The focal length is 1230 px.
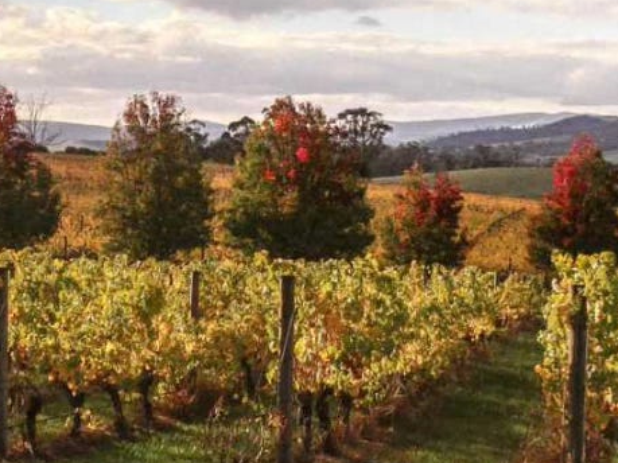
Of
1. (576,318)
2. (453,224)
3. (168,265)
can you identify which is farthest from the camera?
(453,224)

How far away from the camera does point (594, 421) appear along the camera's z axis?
1298 cm

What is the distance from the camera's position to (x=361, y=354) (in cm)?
1398

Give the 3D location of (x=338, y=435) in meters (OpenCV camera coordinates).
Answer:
(0.34, 2.37, 14.34)

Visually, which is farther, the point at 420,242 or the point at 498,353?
the point at 420,242

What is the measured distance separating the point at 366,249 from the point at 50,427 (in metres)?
26.5

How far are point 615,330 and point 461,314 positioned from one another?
21.2 feet

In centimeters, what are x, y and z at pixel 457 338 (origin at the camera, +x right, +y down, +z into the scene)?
(223, 162, 1877)

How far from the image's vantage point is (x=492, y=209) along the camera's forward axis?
6562cm

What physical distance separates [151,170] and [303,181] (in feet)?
14.7

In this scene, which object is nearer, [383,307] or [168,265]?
[383,307]

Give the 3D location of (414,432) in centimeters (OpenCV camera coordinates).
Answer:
(128, 246, 1517)

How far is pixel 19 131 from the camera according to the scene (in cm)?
3593

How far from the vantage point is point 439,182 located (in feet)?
140

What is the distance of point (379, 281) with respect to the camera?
50.5 ft

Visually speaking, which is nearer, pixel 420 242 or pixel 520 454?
pixel 520 454

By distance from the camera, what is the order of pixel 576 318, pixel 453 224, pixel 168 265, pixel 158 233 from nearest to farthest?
1. pixel 576 318
2. pixel 168 265
3. pixel 158 233
4. pixel 453 224

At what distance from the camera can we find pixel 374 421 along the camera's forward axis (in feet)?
50.0

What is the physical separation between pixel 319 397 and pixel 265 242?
2265 centimetres

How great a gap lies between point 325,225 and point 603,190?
10551mm

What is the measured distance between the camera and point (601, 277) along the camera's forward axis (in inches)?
483

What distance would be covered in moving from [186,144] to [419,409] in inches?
842

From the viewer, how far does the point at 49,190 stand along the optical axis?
119ft
